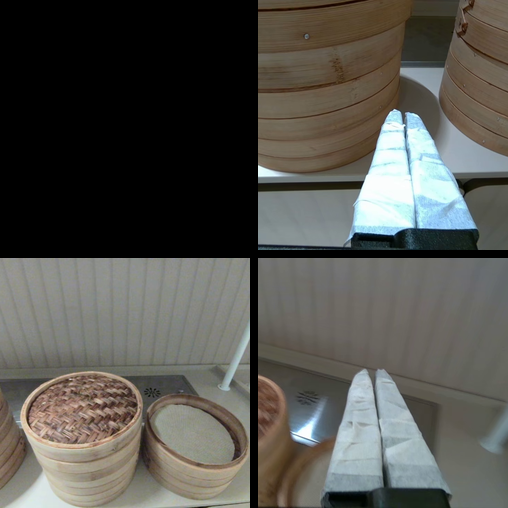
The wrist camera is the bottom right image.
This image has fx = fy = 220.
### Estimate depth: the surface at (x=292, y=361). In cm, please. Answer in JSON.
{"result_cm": 93.7}

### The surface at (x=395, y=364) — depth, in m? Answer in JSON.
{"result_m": 0.886}

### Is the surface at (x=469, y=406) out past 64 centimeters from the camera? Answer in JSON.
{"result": true}

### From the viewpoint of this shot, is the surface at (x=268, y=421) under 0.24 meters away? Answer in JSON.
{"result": false}

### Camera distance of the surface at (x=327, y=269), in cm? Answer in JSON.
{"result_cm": 71.1}

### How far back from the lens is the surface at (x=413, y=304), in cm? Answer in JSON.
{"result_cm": 72.5}

